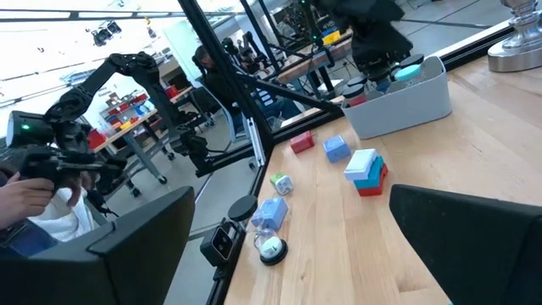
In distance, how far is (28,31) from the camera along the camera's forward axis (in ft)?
12.154

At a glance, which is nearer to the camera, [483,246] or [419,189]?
[483,246]

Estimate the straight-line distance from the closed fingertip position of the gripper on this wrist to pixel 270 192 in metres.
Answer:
0.492

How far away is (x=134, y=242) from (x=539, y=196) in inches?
15.30

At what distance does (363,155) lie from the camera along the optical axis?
433 millimetres

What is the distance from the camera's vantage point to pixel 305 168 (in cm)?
60.9

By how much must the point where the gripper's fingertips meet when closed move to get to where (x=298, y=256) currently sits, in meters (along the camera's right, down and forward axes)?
(0.030, 0.129, 0.282)

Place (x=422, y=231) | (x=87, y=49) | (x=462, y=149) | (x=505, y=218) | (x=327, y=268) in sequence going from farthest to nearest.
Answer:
(x=87, y=49) > (x=462, y=149) > (x=327, y=268) > (x=422, y=231) > (x=505, y=218)

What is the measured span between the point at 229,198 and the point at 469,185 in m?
2.095

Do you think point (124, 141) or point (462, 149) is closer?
point (462, 149)

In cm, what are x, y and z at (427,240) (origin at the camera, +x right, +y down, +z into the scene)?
(5.0, 2.8, 8.6)

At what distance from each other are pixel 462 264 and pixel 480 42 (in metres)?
0.815

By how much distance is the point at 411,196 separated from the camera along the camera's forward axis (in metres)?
0.093

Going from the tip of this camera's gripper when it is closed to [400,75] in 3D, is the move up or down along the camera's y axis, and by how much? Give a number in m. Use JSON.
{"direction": "up", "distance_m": 0.162}

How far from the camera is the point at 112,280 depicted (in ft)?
0.199

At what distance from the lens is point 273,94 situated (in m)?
0.753

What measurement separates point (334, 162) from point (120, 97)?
4350 mm

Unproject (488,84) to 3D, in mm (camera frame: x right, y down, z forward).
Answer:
(420, -130, 524)

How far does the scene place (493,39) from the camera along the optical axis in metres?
0.655

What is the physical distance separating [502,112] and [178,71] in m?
4.805

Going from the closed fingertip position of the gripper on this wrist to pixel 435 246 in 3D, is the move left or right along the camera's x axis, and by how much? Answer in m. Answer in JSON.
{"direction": "right", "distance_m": 0.040}

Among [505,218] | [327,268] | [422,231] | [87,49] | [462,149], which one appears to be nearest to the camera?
[505,218]

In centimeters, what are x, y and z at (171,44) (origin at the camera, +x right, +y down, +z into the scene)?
(-159.7, -175.1, 445.7)

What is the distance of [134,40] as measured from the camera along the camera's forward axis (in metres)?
4.360

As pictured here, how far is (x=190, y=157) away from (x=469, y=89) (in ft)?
2.459

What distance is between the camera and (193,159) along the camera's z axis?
892 millimetres

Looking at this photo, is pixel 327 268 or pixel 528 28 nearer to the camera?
pixel 327 268
